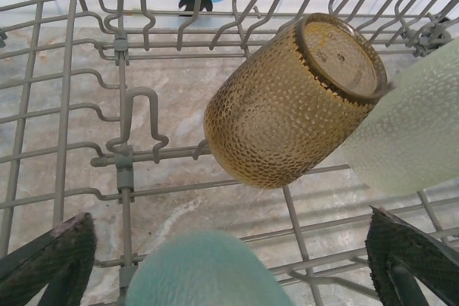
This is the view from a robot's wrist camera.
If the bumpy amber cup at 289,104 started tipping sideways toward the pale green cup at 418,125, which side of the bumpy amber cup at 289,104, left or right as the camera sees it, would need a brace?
Right.
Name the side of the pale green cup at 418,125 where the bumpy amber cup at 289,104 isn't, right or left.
Right.
